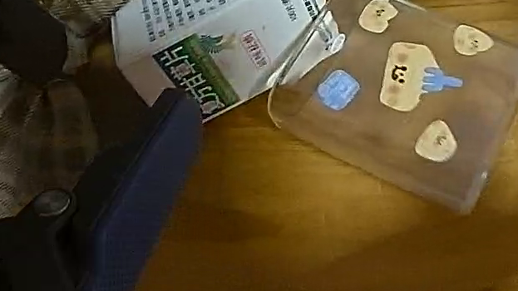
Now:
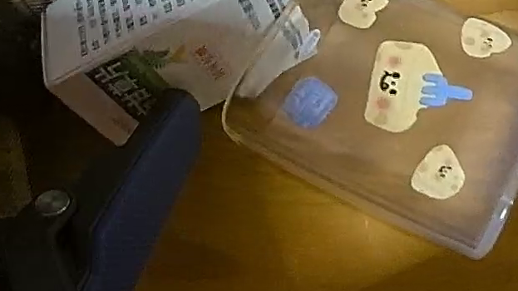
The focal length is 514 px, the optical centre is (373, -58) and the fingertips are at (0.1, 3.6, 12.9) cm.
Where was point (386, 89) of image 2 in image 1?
[396, 79]
